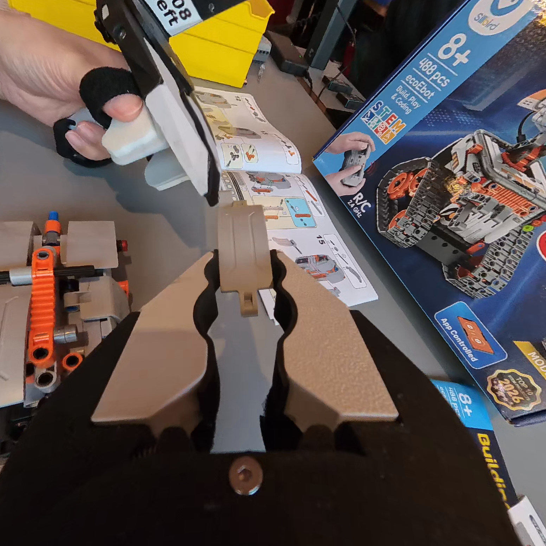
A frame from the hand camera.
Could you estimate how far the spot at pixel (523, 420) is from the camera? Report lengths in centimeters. about 23.0 centimeters
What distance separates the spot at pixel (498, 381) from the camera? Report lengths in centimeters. about 24.0 centimeters
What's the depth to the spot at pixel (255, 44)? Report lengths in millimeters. about 400 millimeters
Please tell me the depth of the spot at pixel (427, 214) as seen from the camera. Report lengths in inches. about 10.9 inches
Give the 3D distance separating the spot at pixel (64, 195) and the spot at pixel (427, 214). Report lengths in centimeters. about 31.9 centimeters
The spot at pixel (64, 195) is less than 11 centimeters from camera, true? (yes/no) no
